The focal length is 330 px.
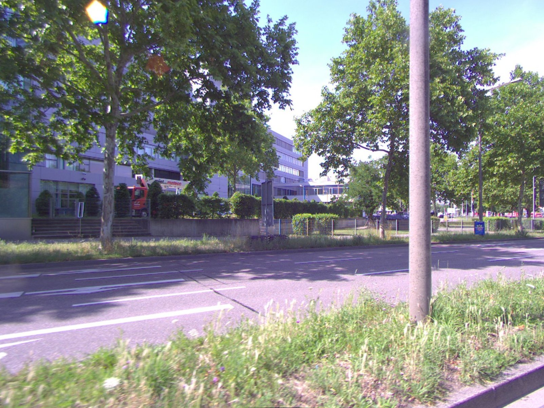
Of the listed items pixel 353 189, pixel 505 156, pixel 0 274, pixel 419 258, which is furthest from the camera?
pixel 353 189

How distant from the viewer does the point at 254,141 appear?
15.5 meters

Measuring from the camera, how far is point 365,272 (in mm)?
8408

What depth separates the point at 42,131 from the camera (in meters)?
14.4

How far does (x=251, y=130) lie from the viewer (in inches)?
567

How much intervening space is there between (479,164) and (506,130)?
10.6 feet

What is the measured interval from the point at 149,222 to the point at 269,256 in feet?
41.5

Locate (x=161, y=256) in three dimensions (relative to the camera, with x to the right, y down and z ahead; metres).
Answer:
(-3.89, 1.78, 11.98)

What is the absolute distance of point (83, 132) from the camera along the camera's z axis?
12309 mm

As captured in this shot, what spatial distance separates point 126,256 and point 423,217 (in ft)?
34.2

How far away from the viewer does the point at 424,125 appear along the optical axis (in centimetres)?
356

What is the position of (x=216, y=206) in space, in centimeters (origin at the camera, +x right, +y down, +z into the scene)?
(-401, 15, 2455)

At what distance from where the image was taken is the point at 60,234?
19.7 meters

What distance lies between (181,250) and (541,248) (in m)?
15.6

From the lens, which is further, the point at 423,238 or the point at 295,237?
the point at 295,237

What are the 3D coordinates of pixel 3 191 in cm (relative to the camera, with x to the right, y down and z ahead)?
(-1457, -62, 1875)

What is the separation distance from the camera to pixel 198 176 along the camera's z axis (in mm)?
15682

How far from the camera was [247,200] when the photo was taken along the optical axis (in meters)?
26.2

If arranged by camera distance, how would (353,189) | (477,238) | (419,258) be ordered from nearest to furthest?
(419,258)
(477,238)
(353,189)

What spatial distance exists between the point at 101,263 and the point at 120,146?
7568 millimetres

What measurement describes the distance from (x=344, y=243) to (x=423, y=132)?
1297 centimetres

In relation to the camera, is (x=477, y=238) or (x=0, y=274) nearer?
(x=0, y=274)

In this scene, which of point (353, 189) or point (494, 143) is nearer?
point (494, 143)
